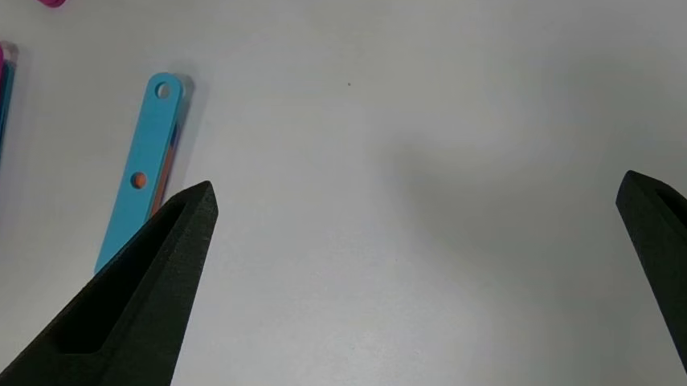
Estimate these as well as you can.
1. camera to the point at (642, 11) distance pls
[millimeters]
252 millimeters.
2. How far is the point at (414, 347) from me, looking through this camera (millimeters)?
255 millimeters.
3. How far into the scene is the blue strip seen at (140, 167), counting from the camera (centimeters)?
28.6 centimeters.
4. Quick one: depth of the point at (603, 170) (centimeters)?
24.6 centimeters.
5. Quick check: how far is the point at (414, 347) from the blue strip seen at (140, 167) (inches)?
6.8 inches.
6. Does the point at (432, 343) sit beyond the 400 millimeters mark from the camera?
No.
